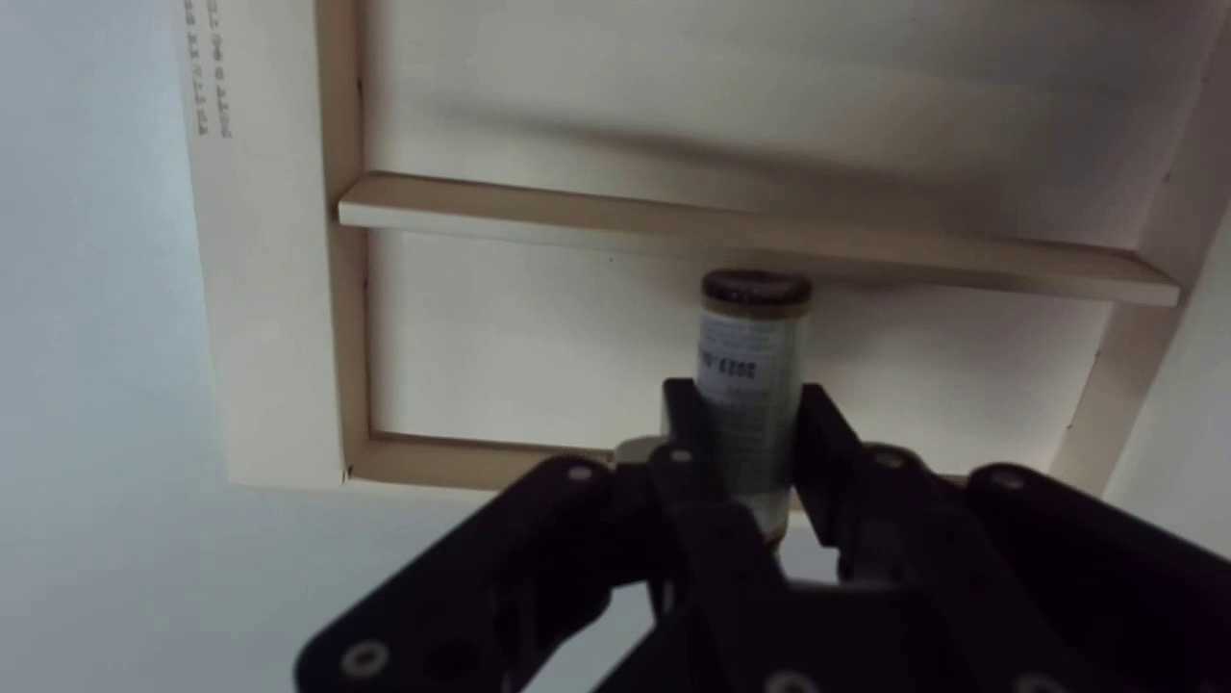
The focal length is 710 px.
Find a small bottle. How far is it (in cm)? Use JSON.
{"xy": [753, 372], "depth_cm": 15.7}
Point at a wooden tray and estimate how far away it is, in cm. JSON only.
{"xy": [275, 319], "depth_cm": 20.1}
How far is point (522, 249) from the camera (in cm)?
21.1
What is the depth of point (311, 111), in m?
0.181
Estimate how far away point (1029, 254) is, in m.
0.208
